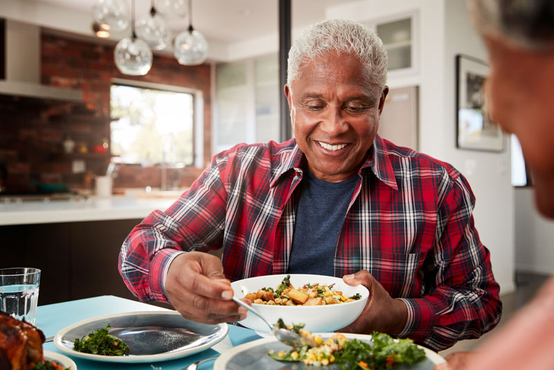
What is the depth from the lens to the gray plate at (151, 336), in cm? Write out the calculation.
Opposite edges: (53, 337), (225, 336)
Actual size across the view ≈ 32.4 cm
Size in the image = sqrt((225 - 53)^2 + (337 - 336)^2) = 172 px
Focal length ≈ 510 px
Distance from the camera = focal length * actual size / size in the image = 510 * 32.4 / 172 = 96.1 cm
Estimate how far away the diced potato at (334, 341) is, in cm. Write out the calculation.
Opposite edges: (329, 337), (343, 348)
Actual size across the view ≈ 2.7 cm
Size in the image = sqrt((343 - 329)^2 + (348 - 337)^2) = 18 px
Distance from the camera = focal length * actual size / size in the image = 510 * 2.7 / 18 = 76.5 cm
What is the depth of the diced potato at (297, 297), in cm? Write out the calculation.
Opposite edges: (287, 292), (306, 301)
Actual size across the view ≈ 4.1 cm
Size in the image = sqrt((306 - 287)^2 + (301 - 292)^2) = 21 px
Distance from the camera = focal length * actual size / size in the image = 510 * 4.1 / 21 = 99.6 cm
